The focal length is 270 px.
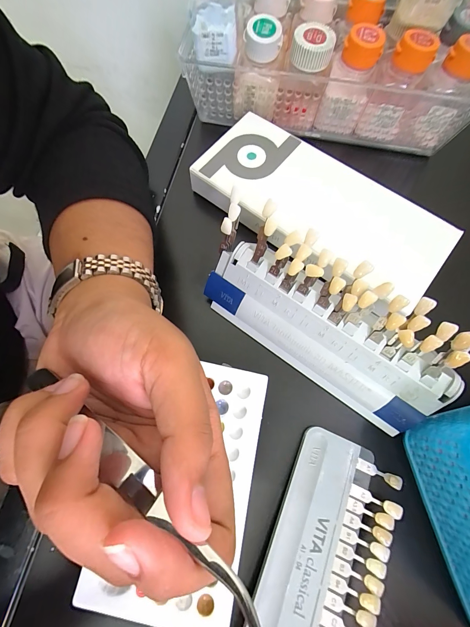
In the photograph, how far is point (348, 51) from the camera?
8.62 inches

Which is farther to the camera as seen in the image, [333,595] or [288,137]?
[288,137]

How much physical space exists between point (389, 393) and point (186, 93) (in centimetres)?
31.7

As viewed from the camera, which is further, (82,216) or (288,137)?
(288,137)

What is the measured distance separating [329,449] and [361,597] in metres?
0.077

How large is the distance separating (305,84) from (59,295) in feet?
0.843

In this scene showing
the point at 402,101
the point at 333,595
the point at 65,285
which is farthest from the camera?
the point at 402,101

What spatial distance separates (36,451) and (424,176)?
369 mm

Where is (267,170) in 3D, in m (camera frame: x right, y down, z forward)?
(0.028, -0.123, 0.234)

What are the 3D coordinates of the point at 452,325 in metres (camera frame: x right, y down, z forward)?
(0.117, 0.007, 0.146)

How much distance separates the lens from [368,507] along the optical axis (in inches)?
6.96

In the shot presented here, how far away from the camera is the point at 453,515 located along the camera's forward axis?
0.515 feet

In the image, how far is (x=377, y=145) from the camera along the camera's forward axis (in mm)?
272

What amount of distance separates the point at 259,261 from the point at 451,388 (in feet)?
0.465

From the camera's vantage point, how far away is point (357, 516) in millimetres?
175

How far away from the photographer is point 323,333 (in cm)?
18.5

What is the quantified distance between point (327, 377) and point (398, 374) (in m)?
0.044

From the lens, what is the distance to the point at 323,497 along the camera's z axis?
6.95 inches

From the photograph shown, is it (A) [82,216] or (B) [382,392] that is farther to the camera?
(B) [382,392]

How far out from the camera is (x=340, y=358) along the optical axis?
0.610ft

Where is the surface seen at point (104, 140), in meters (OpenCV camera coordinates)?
(-0.104, -0.138, 0.217)

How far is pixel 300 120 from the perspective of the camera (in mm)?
263

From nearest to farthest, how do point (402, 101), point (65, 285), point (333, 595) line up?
1. point (65, 285)
2. point (333, 595)
3. point (402, 101)
